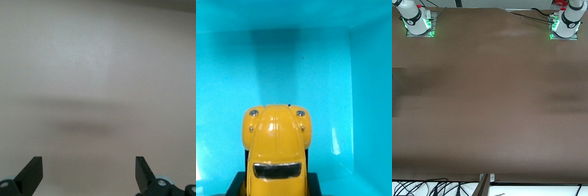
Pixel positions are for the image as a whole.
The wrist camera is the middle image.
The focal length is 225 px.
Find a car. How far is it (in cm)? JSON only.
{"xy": [275, 173], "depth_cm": 12.9}
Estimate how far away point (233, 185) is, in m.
0.138
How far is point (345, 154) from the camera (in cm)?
32.8
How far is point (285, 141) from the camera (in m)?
0.135
